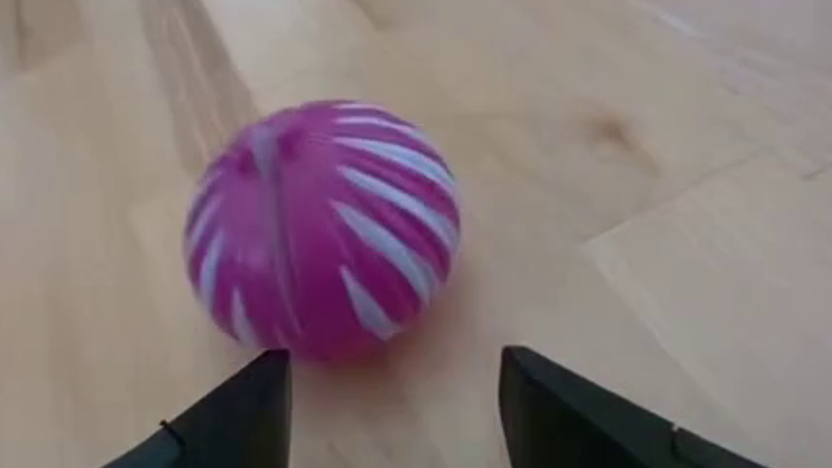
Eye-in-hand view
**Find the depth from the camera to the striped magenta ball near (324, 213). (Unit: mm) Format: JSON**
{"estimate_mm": 109}

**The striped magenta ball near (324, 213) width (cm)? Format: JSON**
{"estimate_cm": 5.1}

